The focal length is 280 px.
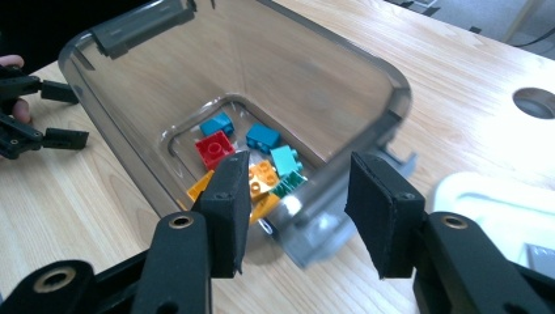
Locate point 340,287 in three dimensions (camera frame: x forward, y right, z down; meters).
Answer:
(0.228, 0.052, 0.105)

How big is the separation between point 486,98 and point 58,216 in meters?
0.48

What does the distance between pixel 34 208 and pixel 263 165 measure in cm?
24.3

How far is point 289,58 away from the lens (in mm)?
253

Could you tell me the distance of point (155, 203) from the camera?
0.455 ft

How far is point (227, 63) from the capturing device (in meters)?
0.33

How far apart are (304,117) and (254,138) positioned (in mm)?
56

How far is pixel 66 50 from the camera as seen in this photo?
223 mm

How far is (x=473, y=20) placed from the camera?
1445mm

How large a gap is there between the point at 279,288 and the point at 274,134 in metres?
0.15

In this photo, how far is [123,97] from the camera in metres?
0.28

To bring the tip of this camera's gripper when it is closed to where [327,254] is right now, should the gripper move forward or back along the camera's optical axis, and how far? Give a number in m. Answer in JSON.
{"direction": "forward", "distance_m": 0.020}

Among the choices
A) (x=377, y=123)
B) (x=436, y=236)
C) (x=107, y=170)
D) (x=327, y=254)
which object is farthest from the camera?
(x=107, y=170)

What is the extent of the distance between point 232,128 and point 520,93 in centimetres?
33.7

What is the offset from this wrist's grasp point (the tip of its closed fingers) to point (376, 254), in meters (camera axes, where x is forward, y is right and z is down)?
(-0.032, 0.019, 0.019)

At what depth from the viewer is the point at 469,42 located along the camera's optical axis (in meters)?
0.38

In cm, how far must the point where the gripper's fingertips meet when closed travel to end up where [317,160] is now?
18.4

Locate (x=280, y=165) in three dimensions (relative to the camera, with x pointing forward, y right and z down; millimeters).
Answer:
(273, 5, 8)

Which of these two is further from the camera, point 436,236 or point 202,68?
point 202,68

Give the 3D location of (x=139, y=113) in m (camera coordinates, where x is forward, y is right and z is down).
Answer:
(0.297, -0.143, -0.047)

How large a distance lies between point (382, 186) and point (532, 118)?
1.117 feet

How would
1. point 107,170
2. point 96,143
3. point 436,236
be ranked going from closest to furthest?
point 436,236, point 107,170, point 96,143

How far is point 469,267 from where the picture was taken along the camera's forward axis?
0.06 m

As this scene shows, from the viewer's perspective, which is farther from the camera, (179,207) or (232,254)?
(179,207)

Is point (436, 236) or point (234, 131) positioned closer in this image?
point (436, 236)

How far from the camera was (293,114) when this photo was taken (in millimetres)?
310

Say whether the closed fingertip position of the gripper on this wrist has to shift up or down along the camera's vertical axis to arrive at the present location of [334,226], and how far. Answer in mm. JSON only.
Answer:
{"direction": "down", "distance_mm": 27}
